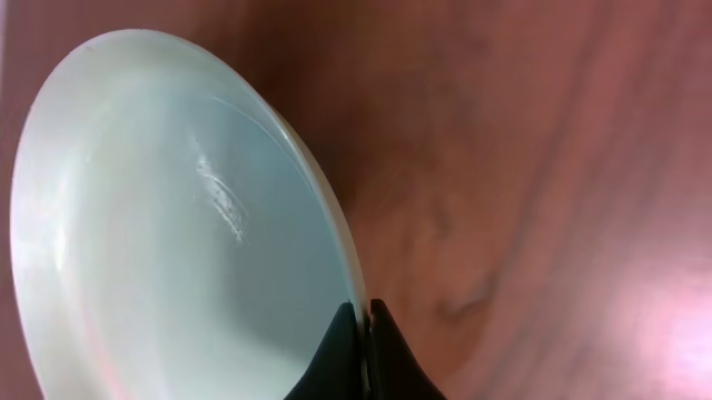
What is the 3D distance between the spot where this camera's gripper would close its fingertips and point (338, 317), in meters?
0.015

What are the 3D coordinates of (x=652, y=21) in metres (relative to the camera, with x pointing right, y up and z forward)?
(0.147, 0.087, 0.175)

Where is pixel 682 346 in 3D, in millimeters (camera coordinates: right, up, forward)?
(163, -73, 177)

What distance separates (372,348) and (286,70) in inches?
8.91

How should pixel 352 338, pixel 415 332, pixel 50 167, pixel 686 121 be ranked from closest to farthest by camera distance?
pixel 352 338 < pixel 50 167 < pixel 686 121 < pixel 415 332

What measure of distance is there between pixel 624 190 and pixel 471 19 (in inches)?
4.89

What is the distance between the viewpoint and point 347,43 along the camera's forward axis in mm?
236

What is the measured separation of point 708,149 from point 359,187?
178mm

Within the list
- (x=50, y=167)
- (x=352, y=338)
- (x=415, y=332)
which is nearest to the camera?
(x=352, y=338)

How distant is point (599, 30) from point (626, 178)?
7.7 centimetres

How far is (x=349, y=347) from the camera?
0.069m

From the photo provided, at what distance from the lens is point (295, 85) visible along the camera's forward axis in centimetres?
25.3

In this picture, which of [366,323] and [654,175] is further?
[654,175]

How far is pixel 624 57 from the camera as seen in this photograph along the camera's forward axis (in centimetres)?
18.0

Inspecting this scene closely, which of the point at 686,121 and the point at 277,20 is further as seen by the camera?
the point at 277,20

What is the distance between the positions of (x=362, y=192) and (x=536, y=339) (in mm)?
133

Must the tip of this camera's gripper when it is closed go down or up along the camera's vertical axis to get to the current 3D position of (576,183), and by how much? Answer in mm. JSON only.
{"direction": "up", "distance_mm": 43}

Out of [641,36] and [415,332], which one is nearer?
[641,36]

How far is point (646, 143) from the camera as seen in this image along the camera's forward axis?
0.585 ft

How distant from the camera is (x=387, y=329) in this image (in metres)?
0.075

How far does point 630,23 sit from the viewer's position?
0.179 metres

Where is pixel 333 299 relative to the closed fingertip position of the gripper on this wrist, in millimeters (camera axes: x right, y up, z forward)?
(-6, 5, 10)

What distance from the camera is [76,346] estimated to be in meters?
0.153

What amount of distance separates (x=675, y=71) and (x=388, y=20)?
15.2cm

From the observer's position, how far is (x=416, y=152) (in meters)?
0.222

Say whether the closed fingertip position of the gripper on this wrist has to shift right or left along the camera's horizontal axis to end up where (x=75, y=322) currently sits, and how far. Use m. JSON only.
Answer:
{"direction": "left", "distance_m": 0.119}

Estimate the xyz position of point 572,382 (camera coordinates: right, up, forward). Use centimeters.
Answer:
(12.0, -10.1, 19.6)
